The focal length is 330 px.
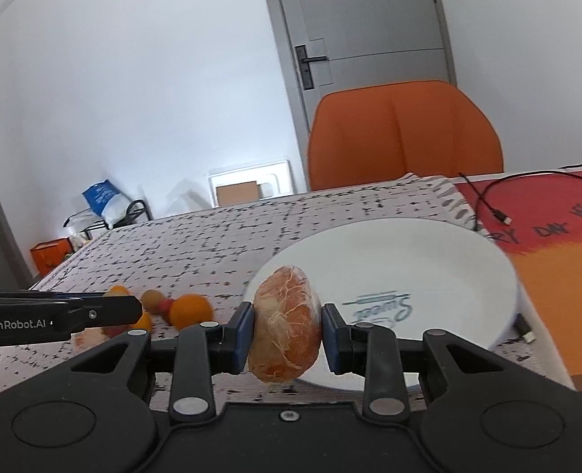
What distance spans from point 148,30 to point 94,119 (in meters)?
0.674

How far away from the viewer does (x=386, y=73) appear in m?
1.508

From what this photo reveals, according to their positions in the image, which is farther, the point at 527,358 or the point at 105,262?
the point at 105,262

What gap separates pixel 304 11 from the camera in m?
1.411

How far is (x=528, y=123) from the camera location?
889mm

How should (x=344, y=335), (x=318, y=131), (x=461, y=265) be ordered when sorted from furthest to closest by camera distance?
(x=318, y=131) → (x=461, y=265) → (x=344, y=335)

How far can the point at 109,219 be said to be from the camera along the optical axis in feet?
5.981

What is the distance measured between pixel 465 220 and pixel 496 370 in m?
0.320

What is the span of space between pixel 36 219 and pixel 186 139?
1.598 m

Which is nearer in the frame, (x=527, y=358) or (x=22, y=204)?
(x=527, y=358)

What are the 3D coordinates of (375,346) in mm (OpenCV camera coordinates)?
(23, 30, 84)

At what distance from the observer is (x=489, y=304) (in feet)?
0.652

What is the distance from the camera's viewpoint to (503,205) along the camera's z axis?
0.385 m

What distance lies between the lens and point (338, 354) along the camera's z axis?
95mm

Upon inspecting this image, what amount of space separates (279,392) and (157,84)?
74.94 inches

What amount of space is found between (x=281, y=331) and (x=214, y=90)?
70.44 inches

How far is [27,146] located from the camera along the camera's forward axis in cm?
189.0

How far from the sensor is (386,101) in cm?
76.4

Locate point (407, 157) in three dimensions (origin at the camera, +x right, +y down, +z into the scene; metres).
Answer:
(0.286, -0.192, 0.773)

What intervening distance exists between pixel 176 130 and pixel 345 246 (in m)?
1.735

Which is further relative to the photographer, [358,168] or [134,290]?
[358,168]

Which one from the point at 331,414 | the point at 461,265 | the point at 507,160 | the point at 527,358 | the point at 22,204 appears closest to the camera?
the point at 331,414

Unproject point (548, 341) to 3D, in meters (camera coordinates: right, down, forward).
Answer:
(0.175, 0.072, 0.170)
